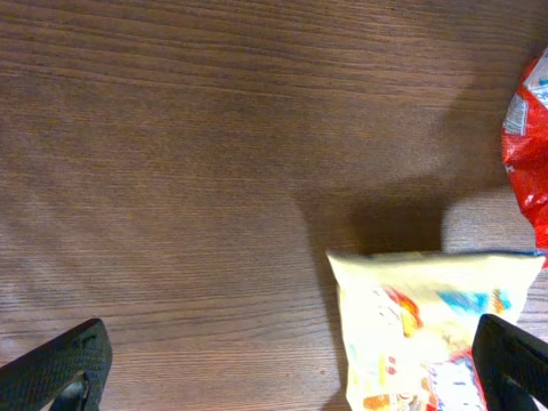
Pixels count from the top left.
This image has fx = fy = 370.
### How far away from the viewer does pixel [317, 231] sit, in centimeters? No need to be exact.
26 centimeters, roughly.

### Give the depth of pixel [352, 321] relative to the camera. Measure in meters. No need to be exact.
Its depth is about 0.24 meters.

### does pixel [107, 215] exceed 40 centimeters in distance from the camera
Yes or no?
no

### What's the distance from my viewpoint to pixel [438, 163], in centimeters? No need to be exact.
It's 26 centimeters away.

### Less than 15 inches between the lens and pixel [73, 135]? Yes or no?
yes

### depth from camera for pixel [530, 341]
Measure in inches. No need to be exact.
Maybe 3 inches.

